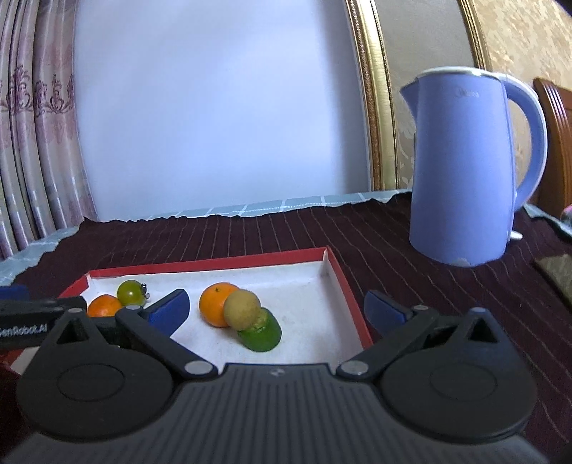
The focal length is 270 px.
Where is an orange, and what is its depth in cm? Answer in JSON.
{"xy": [211, 302], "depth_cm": 21.9}
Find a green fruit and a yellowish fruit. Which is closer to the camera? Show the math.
Green fruit: at (132, 292), depth ~ 25.4 cm
Yellowish fruit: at (243, 308), depth ~ 17.9 cm
Compare the depths: 17.9 < 25.4
Closer: yellowish fruit
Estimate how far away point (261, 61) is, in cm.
72.9
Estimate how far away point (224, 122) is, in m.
0.825
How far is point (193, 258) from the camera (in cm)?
37.8
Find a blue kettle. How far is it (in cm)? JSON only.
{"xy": [467, 197], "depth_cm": 23.9}
